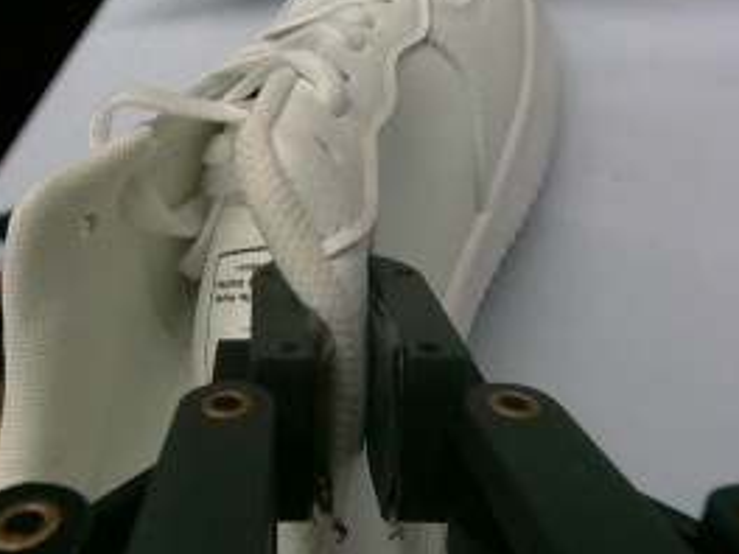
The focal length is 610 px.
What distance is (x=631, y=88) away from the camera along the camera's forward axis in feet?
0.70

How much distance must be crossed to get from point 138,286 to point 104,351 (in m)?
0.02

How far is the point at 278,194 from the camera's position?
0.09m

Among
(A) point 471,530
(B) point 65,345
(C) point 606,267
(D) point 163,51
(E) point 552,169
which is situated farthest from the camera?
(D) point 163,51

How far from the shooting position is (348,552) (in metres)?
0.09

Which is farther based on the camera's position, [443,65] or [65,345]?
[443,65]

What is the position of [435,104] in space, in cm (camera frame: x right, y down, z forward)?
(1.4, -3.9, 14.1)

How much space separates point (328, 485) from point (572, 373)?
11.4 cm

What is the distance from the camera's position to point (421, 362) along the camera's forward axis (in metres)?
0.08

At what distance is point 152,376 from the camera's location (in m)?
0.13

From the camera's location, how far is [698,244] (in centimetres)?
18.1

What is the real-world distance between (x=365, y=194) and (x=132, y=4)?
50.4 cm

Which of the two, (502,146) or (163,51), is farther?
(163,51)

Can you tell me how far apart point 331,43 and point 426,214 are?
4.4 cm

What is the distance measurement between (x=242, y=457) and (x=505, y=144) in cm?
13.2

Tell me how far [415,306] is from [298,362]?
0.02 m

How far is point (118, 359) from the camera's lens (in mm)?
117

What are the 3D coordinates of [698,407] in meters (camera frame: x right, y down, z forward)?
(0.080, 0.032, 0.164)

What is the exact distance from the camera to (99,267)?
106 mm

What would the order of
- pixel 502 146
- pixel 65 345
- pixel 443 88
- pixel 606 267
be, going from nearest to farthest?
pixel 65 345 → pixel 443 88 → pixel 502 146 → pixel 606 267

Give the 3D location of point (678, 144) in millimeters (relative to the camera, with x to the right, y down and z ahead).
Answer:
(91, -40, 196)

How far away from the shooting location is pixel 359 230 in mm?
96

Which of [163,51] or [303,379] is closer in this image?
[303,379]
